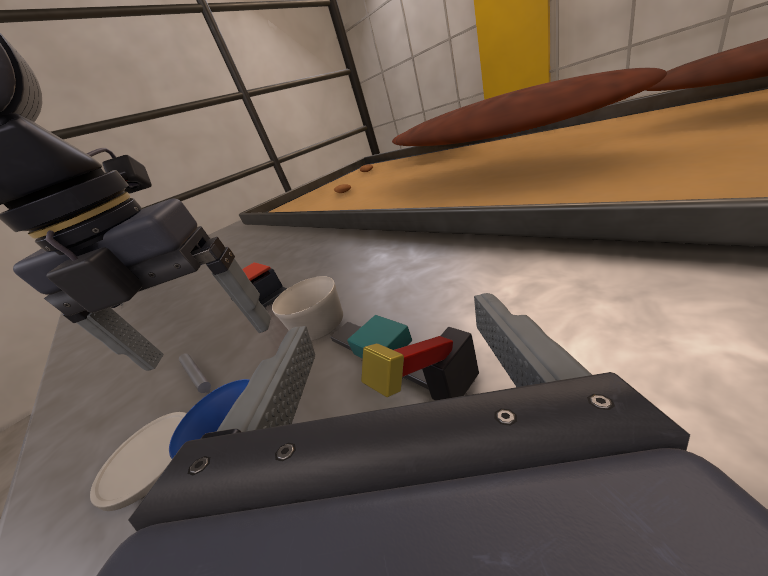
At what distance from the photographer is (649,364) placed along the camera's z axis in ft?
0.824

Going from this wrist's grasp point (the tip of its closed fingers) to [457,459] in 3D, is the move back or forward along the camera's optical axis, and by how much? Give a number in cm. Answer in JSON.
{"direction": "back", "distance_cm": 10.5}

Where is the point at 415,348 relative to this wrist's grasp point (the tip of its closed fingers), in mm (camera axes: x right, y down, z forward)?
(20, 26, 67)

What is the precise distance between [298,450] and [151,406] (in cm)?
48.0

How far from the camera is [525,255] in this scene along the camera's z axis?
0.450 m

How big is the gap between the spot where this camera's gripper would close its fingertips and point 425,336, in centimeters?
21.1

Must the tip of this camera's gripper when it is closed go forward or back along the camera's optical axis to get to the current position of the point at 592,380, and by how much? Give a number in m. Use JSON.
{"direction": "back", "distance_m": 0.093}

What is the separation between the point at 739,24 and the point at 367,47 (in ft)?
9.054

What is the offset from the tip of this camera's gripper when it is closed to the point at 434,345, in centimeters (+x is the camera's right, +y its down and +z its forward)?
(3.7, 2.6, 7.7)

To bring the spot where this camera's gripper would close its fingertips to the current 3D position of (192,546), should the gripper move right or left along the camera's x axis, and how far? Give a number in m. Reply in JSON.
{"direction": "left", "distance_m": 0.038}

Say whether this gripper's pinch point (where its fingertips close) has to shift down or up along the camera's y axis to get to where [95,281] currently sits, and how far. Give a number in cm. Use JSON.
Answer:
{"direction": "up", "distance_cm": 2.6}

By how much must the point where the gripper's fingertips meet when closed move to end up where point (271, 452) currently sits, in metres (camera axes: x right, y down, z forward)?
(-0.031, 0.017, -0.095)

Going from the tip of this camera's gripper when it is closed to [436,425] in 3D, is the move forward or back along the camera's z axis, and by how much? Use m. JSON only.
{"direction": "back", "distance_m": 0.096}

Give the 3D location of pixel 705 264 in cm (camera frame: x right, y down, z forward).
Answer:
(36.0, -2.6, 32.7)

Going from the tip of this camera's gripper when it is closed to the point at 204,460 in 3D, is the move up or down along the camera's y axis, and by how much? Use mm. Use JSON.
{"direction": "down", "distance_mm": 19}

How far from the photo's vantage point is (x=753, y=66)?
0.569 meters

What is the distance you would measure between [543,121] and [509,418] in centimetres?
77.4

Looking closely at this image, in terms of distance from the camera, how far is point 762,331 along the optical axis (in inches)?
9.69

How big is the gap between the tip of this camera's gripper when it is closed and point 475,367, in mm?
159

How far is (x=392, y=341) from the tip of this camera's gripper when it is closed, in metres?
0.165
